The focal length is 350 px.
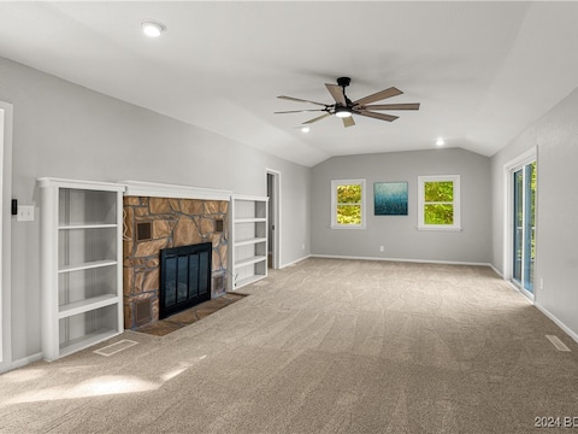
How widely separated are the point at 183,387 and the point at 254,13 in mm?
2667

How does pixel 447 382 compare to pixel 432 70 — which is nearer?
pixel 447 382

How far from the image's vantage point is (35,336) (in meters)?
3.02

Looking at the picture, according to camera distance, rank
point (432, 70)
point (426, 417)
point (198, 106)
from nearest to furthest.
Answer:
point (426, 417)
point (432, 70)
point (198, 106)

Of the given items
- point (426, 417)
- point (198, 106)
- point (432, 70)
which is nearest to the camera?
point (426, 417)

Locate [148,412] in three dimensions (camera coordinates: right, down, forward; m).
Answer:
(-0.88, 1.24, 2.22)

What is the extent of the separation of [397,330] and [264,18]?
3.16 meters

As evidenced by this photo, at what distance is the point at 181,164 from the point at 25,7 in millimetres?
2583

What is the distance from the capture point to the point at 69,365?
9.52 ft

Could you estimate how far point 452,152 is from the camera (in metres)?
7.92

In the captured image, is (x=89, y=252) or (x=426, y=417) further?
(x=89, y=252)

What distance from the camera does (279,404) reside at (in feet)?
7.55

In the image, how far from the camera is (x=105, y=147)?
12.0ft

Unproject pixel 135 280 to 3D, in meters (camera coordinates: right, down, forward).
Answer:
(-1.66, 0.69, 3.81)

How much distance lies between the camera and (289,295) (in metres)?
5.19

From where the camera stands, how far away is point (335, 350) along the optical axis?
10.4ft

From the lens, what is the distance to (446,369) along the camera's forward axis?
9.07 ft

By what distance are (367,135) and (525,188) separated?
2719 millimetres

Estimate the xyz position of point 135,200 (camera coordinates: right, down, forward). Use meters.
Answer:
(-1.66, -0.18, 3.81)

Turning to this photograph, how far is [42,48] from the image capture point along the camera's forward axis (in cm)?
274

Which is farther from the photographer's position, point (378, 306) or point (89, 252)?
point (378, 306)

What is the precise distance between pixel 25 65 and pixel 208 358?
2927mm

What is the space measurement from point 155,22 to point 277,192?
521cm
